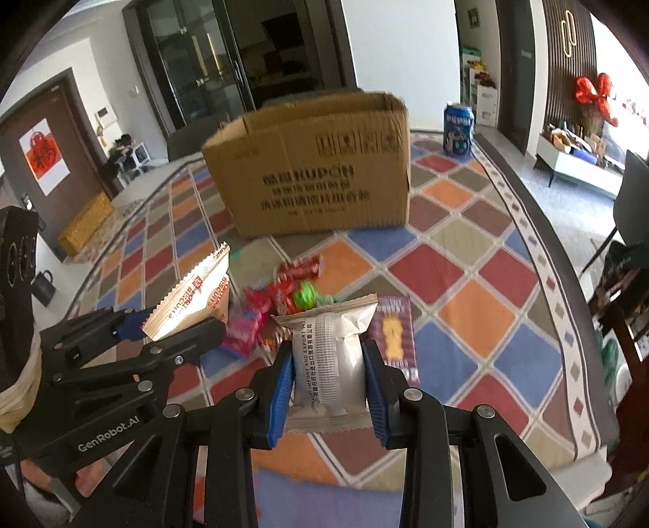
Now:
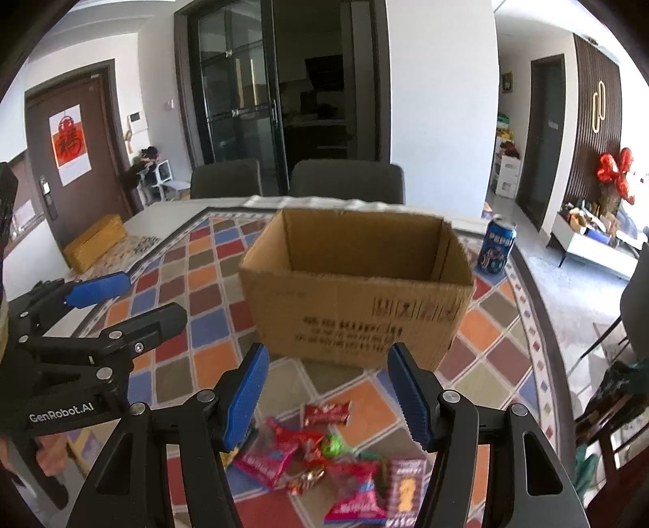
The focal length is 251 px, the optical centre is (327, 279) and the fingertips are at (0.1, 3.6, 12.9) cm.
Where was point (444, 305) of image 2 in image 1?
[382, 132]
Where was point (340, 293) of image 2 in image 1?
[286, 138]
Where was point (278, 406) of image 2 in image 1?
[253, 276]
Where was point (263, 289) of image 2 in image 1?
[225, 159]
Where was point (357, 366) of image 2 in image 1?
[326, 229]
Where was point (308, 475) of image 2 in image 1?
[282, 329]
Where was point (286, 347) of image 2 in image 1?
[257, 222]
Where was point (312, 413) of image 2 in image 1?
[283, 269]
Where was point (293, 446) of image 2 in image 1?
[266, 303]
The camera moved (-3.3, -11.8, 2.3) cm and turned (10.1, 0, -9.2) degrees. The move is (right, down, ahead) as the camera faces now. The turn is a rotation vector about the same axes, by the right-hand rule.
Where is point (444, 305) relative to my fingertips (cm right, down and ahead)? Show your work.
Same point in image 1: (382, 132)
Lens distortion: too large to triangulate
Depth by eye ≈ 20.5 cm
Right of the camera ≈ 10.3 cm
Down from the camera ≈ 2.3 cm
Offset = (right, down, depth) - fingertips = (10.3, 2.3, 20.5) - (0.1, 3.6, 12.9) = (10.2, -1.3, 7.6) cm
Between the fingers? no
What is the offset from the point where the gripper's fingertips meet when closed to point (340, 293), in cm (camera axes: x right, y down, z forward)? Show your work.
Same point in image 1: (286, 138)
Lens distortion: too large to triangulate
Depth by eye ≈ 22.0 cm
Right of the camera = (x - centre x) × depth / focal length = (340 - 327) × 22.0 / 251 = 1.1 cm
Down from the camera = (y - centre y) × depth / focal length = (293 - 279) × 22.0 / 251 = 1.2 cm
Offset = (right, down, depth) - fingertips = (1.1, 1.2, 22.0) - (0.1, 3.6, 12.9) = (1.0, -2.4, 9.1) cm
Between the fingers? no
